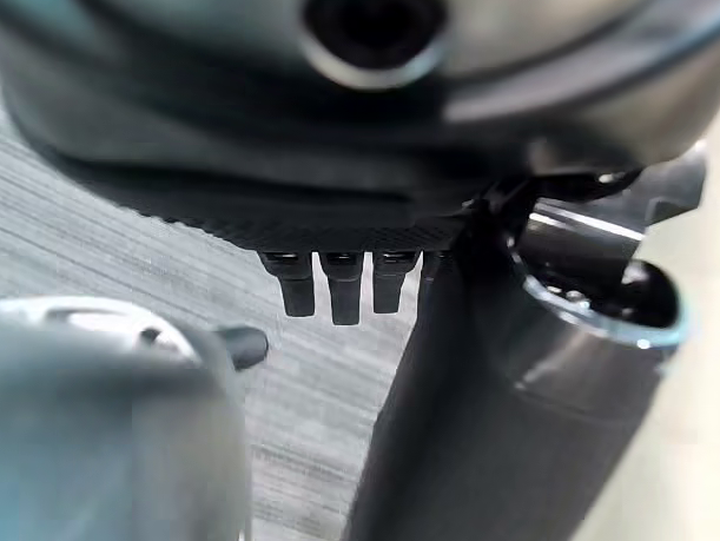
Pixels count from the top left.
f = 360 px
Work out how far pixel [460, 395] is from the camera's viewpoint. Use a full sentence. The camera sees pixel [460, 395] at a depth of 6.3cm.
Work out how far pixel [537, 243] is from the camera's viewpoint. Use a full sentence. The camera sees pixel [537, 243] at a depth of 5.9cm.
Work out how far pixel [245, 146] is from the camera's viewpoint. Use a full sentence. The camera sees pixel [245, 146] at a depth of 5.6cm.
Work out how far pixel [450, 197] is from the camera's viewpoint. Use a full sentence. The camera sees pixel [450, 197] at a depth of 6.4cm.
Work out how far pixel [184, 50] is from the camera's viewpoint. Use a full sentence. The camera sees pixel [184, 50] at a depth of 4.6cm.
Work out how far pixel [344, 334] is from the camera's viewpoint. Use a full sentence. The camera sees pixel [344, 334] at a depth of 59.4cm.
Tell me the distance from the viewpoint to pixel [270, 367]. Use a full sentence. Pixel [270, 367] appears at a camera distance of 56.5cm.
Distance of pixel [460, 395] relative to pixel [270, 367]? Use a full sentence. Between pixel [270, 367] and pixel [460, 395], the distance is 54.2cm.
